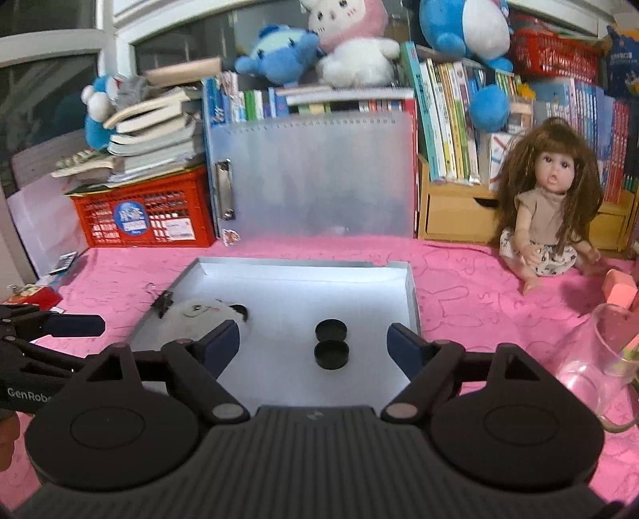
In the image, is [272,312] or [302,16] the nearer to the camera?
[272,312]

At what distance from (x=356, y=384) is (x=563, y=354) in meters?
0.234

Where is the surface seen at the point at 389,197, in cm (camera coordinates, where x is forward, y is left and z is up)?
(44.5, -11.3, 8.9)

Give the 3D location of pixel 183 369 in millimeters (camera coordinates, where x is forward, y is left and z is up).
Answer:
(71, 36, -31)

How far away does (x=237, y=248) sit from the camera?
0.493 m

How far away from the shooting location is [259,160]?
448mm

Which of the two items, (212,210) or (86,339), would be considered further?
(212,210)

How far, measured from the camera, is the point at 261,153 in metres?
0.443

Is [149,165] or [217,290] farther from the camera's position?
[149,165]

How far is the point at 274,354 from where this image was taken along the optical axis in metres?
0.287

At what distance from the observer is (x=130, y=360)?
2.76 inches

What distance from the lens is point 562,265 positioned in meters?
0.338

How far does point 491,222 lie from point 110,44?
101.9 cm

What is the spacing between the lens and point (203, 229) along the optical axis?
505mm

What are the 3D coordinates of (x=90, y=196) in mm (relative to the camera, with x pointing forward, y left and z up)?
(509, 499, 128)

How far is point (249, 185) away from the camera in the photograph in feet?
1.514

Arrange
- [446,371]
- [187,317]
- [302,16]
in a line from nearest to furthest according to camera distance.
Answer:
1. [446,371]
2. [187,317]
3. [302,16]

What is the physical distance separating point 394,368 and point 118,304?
39.2 centimetres

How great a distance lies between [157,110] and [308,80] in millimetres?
267

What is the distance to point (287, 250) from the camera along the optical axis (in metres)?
0.478

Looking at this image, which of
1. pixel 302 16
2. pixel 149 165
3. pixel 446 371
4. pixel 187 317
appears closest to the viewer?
pixel 446 371

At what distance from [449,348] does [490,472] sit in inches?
2.09

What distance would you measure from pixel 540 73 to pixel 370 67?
0.336 meters
